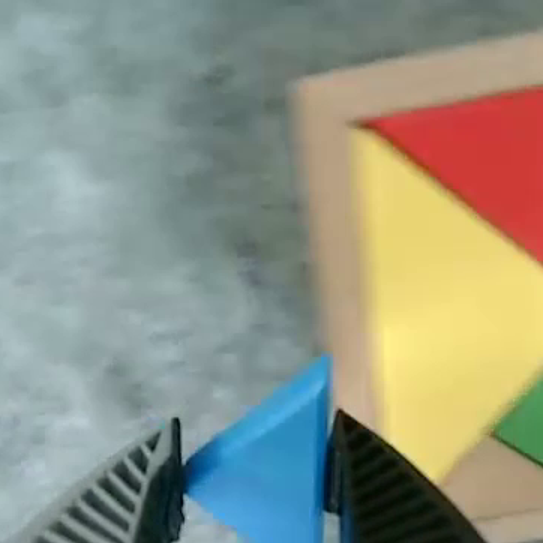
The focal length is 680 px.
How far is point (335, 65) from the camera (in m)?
0.13
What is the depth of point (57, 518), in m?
0.10
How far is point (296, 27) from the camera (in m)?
0.13
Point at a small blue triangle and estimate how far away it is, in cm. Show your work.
Position in the image: (255, 476)
Opposite edges: (186, 466), (322, 473)
Apparent size = √((322 − 186)² + (473 − 466)²) = 136 px
True size ≈ 2.6 cm
Distance from the camera = focal length × true size / apparent size = 680 × 2.6 / 136 = 13.0 cm
